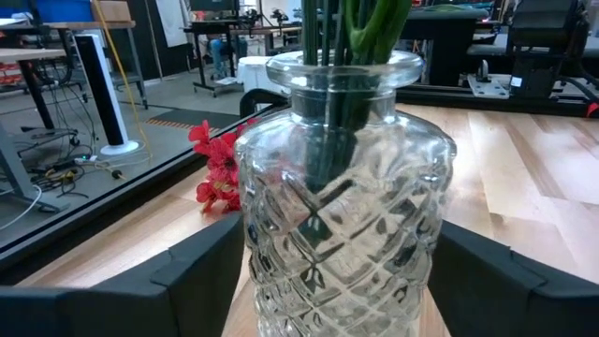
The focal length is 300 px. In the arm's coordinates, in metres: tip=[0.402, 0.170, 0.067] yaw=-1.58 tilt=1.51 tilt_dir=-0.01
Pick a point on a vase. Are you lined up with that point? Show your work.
Vase: pixel (343, 160)
Spot straight below the gripper: below the picture
Error right in the picture: about -0.001 m
Error up in the picture: about -0.032 m (measured in the arm's xy plane; from this camera angle, the point appears above the landing spot)
Picture right, in the arm's axes = (cos(yaw), sin(yaw)) = (cos(-1.58), sin(-1.58)) = (-0.009, -1.000)
Picture up, in the arm's axes = (-sin(yaw), cos(yaw)) = (1.000, -0.009)
Move = error right * picture right + error up * picture up = -0.001 * (-0.009, -1.000) + (-0.032) * (1.000, -0.009) = (-0.032, 0.001) m
Goal = tip + move = (0.402, 0.170) + (-0.032, 0.001) = (0.370, 0.171) m
Distance to move = sqrt((-0.032)^2 + 0.001^2) = 0.032 m
Lined up (within 0.02 m)? 0.032 >= 0.02, so no
